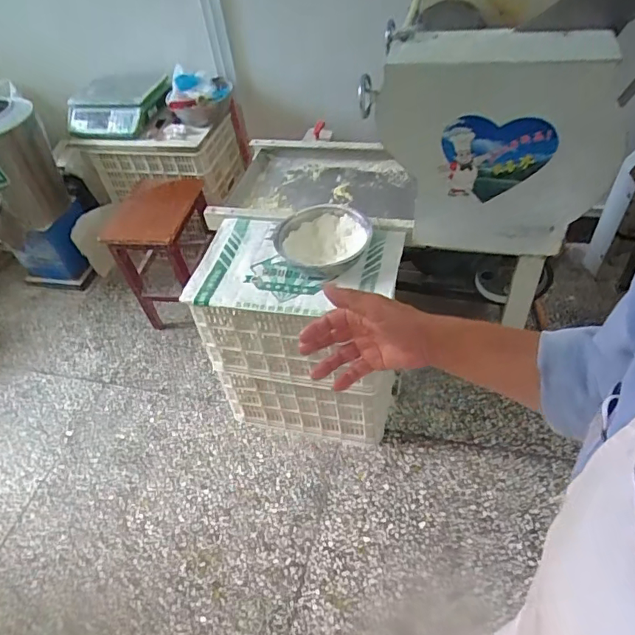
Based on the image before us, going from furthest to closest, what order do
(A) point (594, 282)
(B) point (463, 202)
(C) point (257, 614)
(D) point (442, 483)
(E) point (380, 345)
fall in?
(A) point (594, 282) > (D) point (442, 483) > (C) point (257, 614) > (B) point (463, 202) > (E) point (380, 345)

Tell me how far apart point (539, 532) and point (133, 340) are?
1570 millimetres

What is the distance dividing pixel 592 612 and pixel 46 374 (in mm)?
2021

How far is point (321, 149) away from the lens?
1660mm

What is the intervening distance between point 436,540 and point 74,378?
55.90 inches

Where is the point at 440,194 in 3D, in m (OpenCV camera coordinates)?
(0.271, -0.271, 1.085)

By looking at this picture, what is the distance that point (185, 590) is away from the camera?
1.311 m

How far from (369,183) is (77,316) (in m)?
1.380

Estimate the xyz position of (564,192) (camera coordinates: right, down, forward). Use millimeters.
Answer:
(506, -256, 1014)

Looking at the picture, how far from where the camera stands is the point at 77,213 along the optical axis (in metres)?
2.112

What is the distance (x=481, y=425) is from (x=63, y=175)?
1.937m

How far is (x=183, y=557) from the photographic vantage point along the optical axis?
4.515 feet

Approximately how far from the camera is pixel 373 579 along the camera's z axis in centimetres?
127.4

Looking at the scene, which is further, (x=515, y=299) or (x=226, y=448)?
(x=226, y=448)

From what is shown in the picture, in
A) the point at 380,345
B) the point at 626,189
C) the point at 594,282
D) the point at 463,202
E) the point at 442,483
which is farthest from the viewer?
the point at 594,282

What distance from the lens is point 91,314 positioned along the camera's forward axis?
2.078 meters

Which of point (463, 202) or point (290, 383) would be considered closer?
point (463, 202)

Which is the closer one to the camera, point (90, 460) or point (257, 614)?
point (257, 614)

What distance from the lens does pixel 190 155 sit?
5.900ft

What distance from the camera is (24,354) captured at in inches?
77.76

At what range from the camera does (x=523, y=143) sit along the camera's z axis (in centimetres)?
95.2

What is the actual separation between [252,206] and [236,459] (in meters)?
0.796

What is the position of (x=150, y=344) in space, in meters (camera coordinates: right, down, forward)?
(-0.671, 0.107, 1.947)
